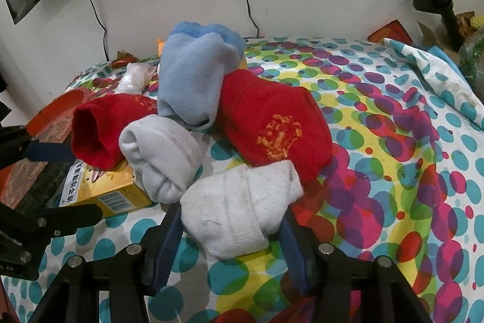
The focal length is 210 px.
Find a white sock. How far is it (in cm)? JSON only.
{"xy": [239, 209], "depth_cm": 10.1}
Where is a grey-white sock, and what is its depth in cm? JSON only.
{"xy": [161, 154], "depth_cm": 11.9}
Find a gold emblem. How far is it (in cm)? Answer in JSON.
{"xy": [274, 124], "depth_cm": 13.2}
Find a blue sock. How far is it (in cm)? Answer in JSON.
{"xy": [195, 76], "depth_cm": 13.9}
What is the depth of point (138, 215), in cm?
14.9
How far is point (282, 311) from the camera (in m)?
0.08
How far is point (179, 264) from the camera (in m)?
0.12
